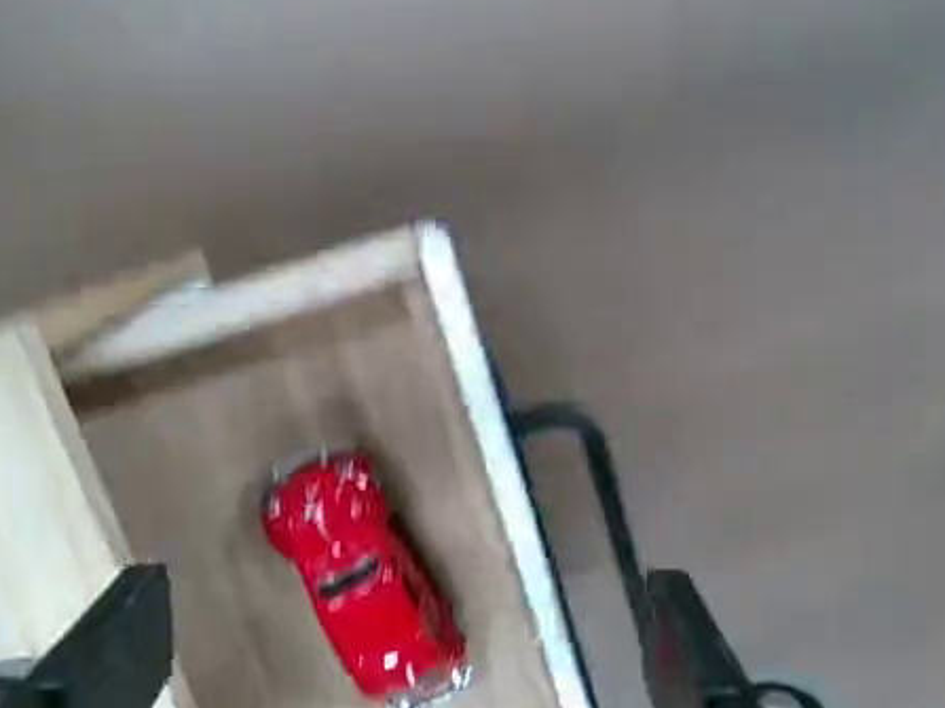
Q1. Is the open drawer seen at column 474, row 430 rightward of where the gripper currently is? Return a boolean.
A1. True

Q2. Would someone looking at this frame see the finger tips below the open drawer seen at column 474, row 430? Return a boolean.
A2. True

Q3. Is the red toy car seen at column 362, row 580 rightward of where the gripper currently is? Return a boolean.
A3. False

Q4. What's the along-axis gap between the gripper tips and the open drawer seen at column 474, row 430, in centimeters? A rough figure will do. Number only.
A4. 14

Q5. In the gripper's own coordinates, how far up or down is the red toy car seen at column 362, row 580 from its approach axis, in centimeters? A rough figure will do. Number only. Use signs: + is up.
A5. -7

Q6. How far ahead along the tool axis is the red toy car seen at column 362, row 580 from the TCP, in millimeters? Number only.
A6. 155

